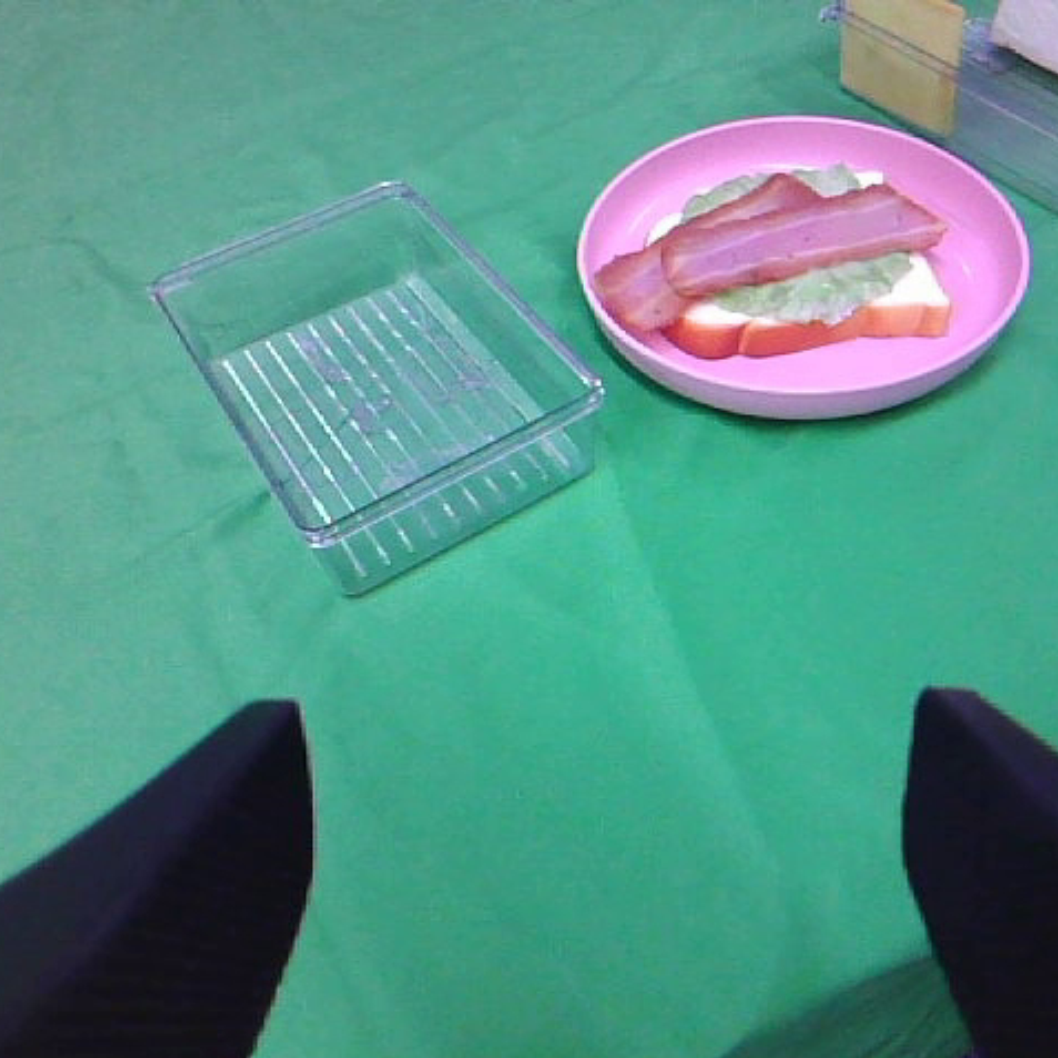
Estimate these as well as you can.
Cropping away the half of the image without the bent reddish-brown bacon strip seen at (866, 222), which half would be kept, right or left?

right

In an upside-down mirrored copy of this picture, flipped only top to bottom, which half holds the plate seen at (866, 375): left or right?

right

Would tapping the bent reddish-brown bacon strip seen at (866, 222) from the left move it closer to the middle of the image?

no

